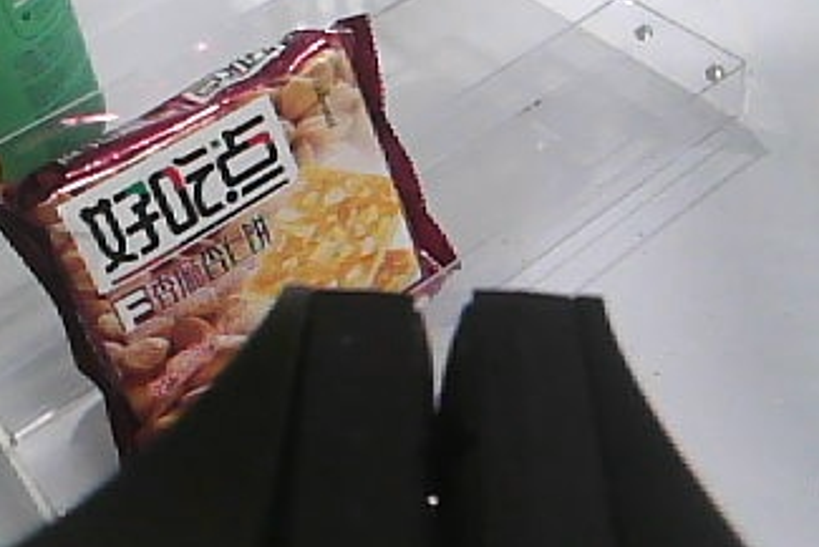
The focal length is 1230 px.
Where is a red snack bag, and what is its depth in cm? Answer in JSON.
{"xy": [265, 180], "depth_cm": 42.8}
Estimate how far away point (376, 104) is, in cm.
45.4
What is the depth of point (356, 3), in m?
0.48
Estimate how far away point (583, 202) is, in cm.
54.6
